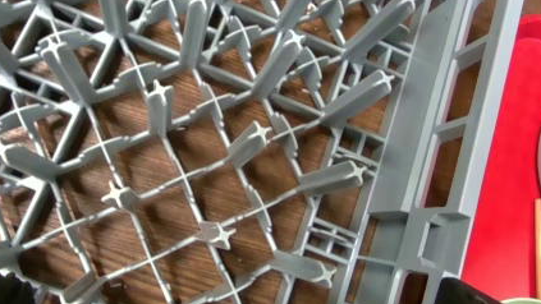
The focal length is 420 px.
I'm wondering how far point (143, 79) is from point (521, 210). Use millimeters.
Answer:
299
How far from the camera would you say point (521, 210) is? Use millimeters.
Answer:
336
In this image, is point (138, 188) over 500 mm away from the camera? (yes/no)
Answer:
no
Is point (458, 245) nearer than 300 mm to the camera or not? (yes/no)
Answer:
yes
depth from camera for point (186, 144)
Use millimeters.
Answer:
282
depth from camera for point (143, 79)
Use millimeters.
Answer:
262
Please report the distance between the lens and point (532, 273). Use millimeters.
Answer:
329
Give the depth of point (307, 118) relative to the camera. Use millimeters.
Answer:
301
